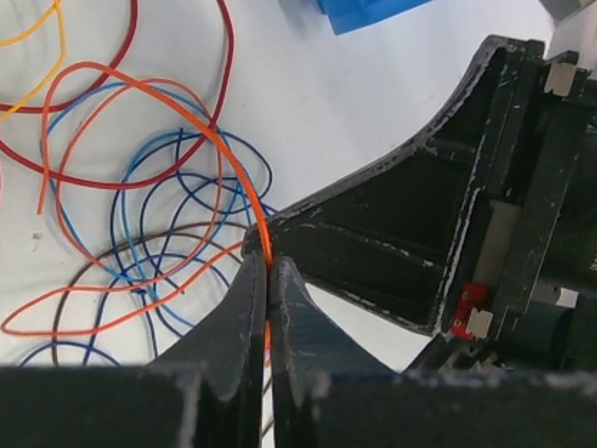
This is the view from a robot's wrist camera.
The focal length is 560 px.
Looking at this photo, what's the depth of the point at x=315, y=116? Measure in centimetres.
38.5
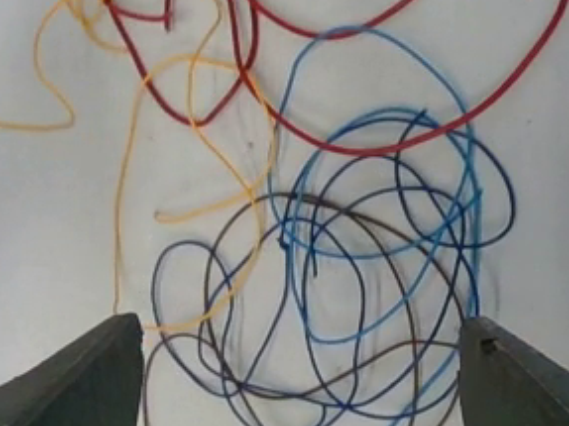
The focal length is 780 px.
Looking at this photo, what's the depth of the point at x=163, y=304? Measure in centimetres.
44.3
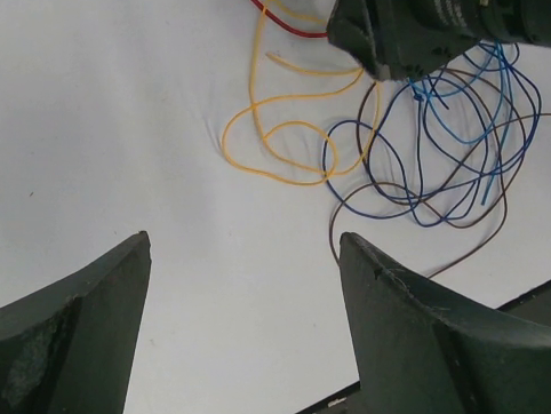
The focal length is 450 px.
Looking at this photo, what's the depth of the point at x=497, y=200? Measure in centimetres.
39.0
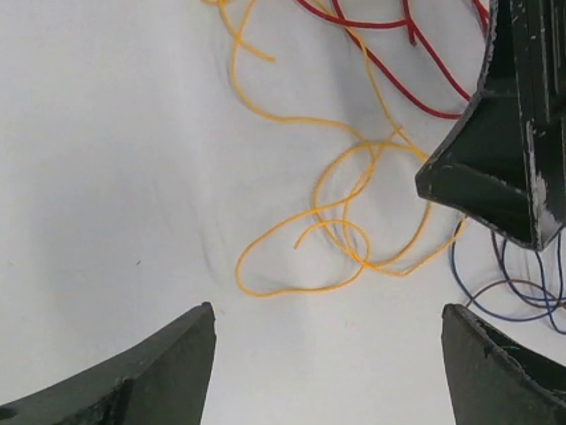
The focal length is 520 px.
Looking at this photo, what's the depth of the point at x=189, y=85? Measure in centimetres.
32.0
